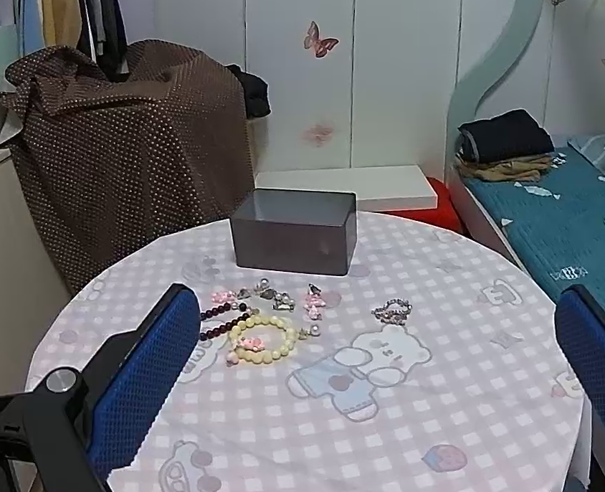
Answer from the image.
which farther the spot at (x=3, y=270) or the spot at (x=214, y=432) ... the spot at (x=3, y=270)
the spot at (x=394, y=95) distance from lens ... 1.5 m
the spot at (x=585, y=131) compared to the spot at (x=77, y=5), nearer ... the spot at (x=77, y=5)
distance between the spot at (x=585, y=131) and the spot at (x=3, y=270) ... 2.1 m
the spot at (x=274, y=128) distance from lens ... 1.6 m
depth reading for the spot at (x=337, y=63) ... 1.5 m
